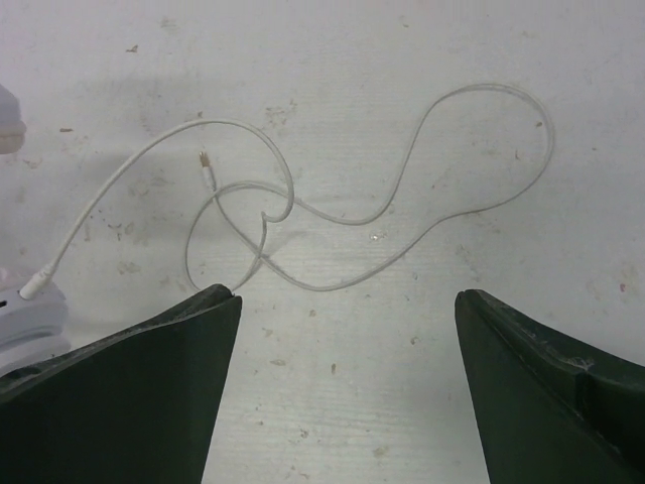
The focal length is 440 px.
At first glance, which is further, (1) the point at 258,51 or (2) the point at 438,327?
(1) the point at 258,51

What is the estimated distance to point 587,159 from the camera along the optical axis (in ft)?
0.995

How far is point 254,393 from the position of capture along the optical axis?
0.331 metres

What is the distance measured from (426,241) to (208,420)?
0.229 metres

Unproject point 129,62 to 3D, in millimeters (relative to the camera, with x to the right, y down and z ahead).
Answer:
(-169, -158, 395)

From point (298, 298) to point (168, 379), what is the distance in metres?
0.237

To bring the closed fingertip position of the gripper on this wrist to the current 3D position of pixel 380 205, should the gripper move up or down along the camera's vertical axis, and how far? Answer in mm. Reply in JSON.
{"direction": "up", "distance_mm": 46}

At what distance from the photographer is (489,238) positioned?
311 millimetres

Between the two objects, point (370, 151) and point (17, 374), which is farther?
point (370, 151)

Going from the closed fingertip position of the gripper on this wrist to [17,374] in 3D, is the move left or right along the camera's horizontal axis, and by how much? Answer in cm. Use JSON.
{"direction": "left", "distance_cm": 6.3}

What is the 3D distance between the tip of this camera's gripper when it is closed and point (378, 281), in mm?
178

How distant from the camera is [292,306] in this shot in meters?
0.335

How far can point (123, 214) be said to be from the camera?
14.77 inches

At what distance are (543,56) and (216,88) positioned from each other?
0.263 metres

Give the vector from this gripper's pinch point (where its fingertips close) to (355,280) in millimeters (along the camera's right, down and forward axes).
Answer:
(17, 11, 178)

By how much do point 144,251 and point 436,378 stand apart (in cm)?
25.0

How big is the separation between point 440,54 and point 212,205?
21.8cm

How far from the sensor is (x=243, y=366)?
0.336 m

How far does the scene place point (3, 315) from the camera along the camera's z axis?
0.202 m

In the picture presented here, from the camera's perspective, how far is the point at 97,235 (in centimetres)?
37.8

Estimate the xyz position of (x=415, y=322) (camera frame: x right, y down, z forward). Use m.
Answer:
(0.068, 0.058, 0.314)

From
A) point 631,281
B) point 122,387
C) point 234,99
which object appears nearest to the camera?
point 122,387

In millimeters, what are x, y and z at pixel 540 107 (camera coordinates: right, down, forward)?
(164, -101, 315)

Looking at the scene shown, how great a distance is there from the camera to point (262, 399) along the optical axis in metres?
0.329

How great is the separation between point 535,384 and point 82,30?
471 mm

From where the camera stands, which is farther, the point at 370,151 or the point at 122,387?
the point at 370,151

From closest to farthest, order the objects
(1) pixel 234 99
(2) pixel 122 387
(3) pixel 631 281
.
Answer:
(2) pixel 122 387 < (3) pixel 631 281 < (1) pixel 234 99
